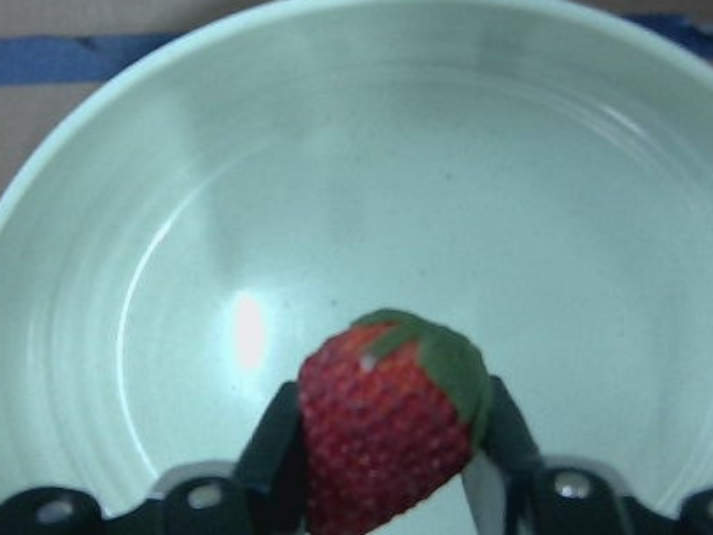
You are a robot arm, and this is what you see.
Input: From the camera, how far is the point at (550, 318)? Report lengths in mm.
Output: ~195 millimeters
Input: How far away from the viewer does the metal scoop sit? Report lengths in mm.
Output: no metal scoop in view
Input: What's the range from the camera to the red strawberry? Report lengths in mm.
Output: ~133 millimeters
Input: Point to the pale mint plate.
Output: (105, 158)
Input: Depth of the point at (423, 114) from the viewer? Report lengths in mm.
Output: ~171 millimeters
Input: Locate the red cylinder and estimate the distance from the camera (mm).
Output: red cylinder not visible
